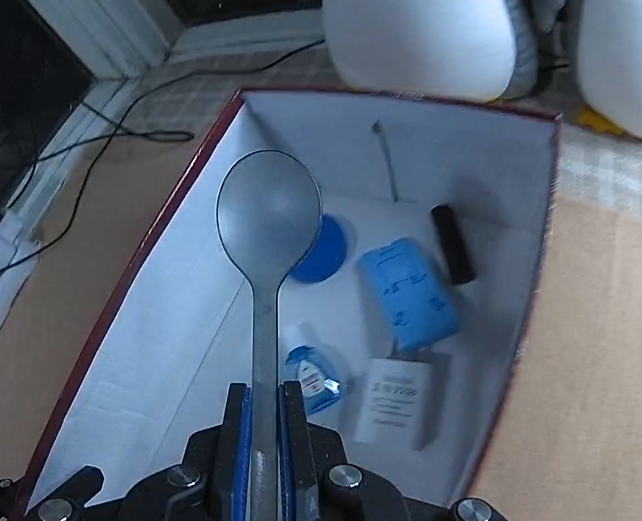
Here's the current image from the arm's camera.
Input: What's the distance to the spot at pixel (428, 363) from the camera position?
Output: 0.23 meters
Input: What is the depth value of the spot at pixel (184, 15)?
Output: 0.51 meters
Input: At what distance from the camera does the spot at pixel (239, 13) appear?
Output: 0.48 meters
